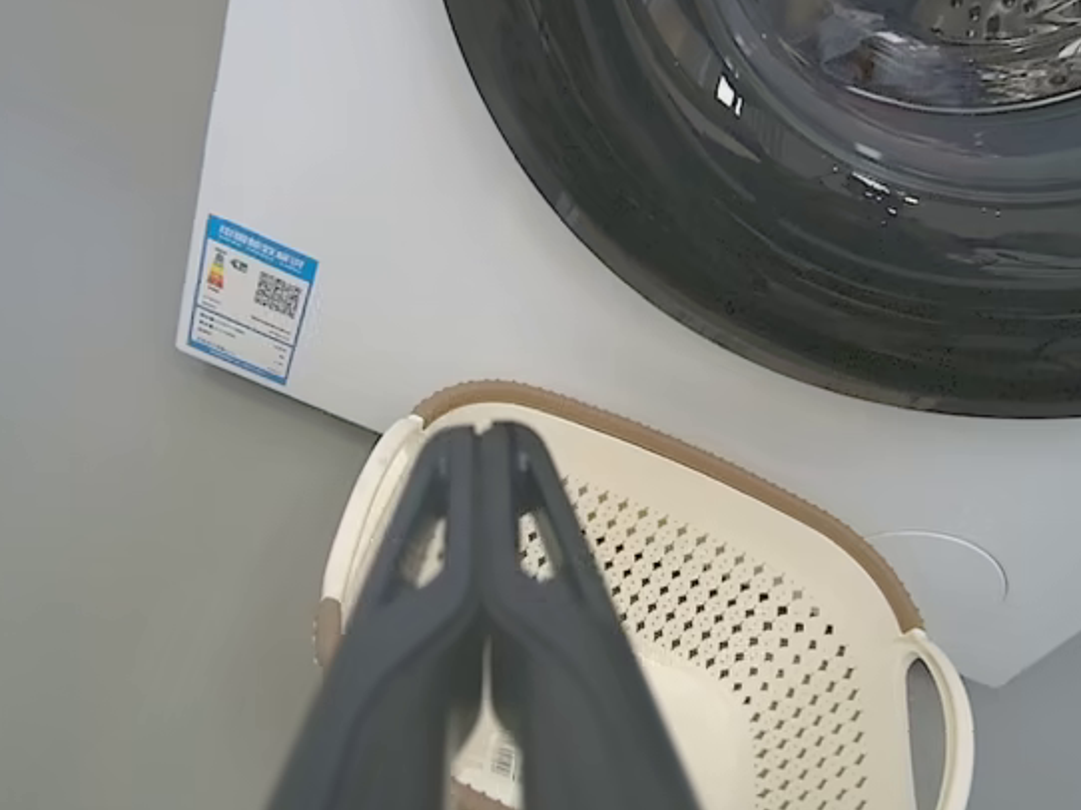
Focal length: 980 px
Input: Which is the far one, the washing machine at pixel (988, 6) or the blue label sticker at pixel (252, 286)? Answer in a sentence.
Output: For the washing machine at pixel (988, 6) versus the blue label sticker at pixel (252, 286), the deeper object is the blue label sticker.
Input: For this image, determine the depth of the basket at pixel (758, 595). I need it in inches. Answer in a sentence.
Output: In this image, the depth of the basket at pixel (758, 595) is roughly 21.1 in.
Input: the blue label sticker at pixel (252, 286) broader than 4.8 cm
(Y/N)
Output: Y
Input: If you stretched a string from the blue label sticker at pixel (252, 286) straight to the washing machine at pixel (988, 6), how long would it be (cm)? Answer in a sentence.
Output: The real-world distance between the blue label sticker at pixel (252, 286) and the washing machine at pixel (988, 6) is approximately 38.8 cm.
